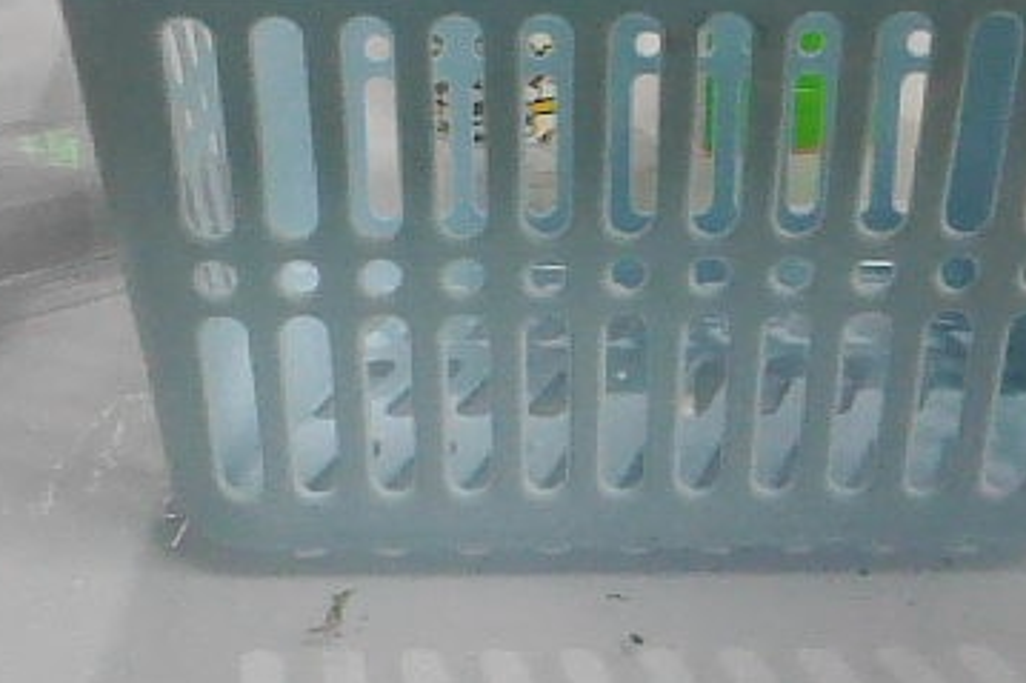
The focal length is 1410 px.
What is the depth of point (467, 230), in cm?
32.1
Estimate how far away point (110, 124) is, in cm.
31.5
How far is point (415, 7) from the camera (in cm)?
29.5
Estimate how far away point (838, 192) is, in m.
0.314
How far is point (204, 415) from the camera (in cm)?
34.4
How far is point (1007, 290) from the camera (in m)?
0.328
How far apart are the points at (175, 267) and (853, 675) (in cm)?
18.6
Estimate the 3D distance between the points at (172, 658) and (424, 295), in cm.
10.9
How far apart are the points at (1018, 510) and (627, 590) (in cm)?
10.2
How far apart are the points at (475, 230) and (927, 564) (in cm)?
15.5
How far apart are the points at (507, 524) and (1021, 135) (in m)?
0.157
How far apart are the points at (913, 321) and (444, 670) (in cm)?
13.9
